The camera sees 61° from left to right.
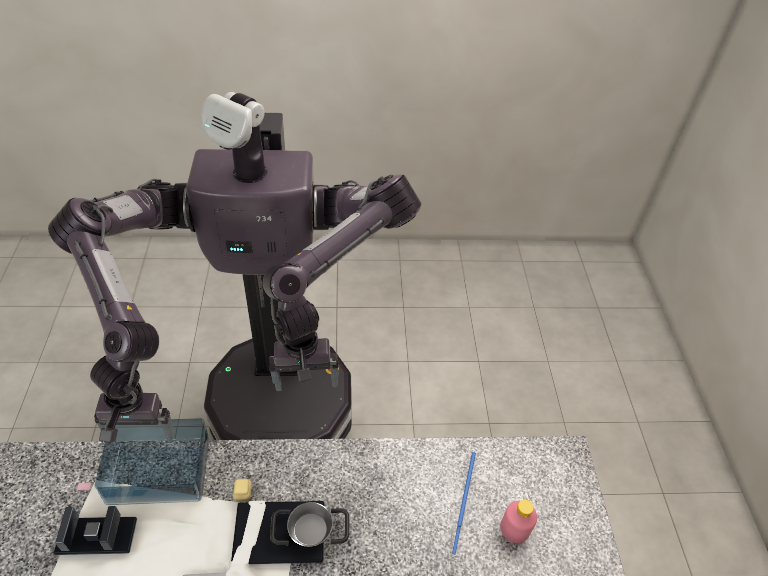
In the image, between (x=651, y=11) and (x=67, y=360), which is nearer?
(x=651, y=11)

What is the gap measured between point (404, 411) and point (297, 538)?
1157mm

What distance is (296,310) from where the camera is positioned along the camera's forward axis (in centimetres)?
122.4

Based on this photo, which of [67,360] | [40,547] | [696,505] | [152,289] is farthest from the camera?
[152,289]

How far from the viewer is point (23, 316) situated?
2785 millimetres

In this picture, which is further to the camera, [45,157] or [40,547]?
[45,157]

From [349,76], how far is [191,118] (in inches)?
26.82

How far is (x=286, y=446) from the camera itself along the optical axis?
161.9 centimetres

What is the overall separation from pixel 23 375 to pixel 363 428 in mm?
1369

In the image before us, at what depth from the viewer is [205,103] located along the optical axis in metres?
1.39

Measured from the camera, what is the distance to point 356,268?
10.121 feet

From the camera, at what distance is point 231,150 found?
159.8cm

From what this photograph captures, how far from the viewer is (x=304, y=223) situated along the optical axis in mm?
1583

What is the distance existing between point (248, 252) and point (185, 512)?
62.7 cm

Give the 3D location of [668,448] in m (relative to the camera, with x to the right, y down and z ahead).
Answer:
(1.099, 0.620, 2.516)

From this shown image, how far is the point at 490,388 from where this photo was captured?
2.66m

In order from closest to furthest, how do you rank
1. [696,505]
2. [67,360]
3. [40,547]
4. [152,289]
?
[40,547], [696,505], [67,360], [152,289]

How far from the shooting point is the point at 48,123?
2.68m

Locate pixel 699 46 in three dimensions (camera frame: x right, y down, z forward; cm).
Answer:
(123.5, -94.5, 254.8)

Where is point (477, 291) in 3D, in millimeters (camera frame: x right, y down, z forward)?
(435, 16, 3025)

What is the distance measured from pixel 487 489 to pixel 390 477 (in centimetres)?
23.6

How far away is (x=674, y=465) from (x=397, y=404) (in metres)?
1.07

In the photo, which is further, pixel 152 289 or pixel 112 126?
pixel 152 289
